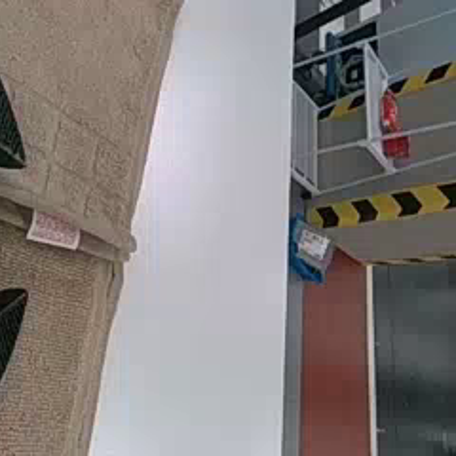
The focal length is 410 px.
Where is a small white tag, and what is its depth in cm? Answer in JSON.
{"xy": [50, 232], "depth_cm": 23.6}
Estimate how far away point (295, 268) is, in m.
2.056
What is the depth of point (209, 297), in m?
0.335
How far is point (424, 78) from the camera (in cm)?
202.5
